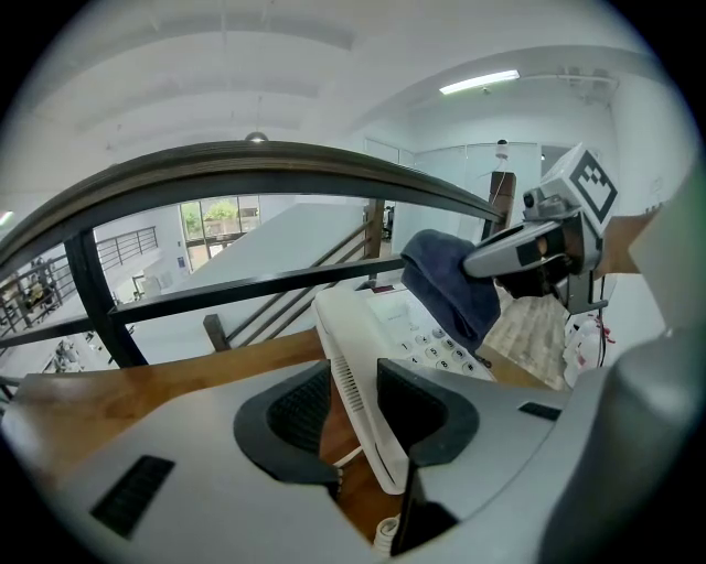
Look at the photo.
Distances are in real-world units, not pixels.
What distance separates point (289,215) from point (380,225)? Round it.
That's roughly 1.2 m.
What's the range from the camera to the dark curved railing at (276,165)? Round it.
The dark curved railing at (276,165) sits about 0.2 m away.
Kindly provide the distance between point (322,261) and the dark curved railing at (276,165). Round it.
~2.0 m
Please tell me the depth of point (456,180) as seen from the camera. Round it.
Point (456,180) sits about 3.0 m away.
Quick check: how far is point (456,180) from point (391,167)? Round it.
approx 3.9 m
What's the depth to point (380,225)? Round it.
I'd estimate 2.3 m.
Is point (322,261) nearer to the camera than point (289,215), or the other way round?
Point (289,215), by the look of it.
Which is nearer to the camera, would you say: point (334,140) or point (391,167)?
The closer one is point (391,167).
